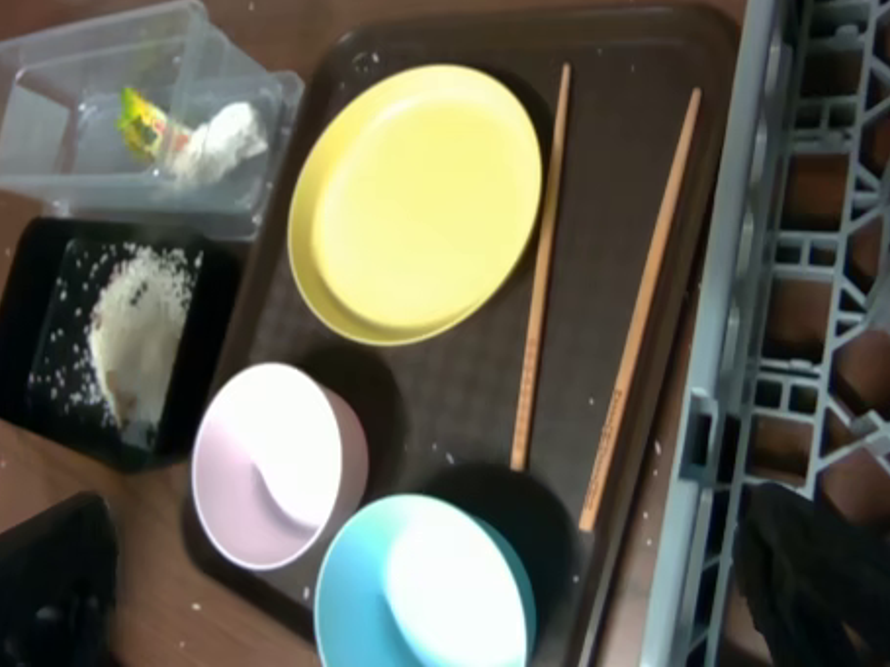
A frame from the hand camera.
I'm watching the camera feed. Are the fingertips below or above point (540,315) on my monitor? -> The fingertips appear below point (540,315) in the frame.
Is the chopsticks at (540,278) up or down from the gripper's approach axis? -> It's down.
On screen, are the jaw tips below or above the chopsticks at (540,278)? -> In the frame, the jaw tips are below the chopsticks at (540,278).
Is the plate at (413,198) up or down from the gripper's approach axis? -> Move the gripper down.
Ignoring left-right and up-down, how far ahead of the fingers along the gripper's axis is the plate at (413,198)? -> Still 34 cm.
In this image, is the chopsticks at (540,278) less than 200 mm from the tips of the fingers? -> no
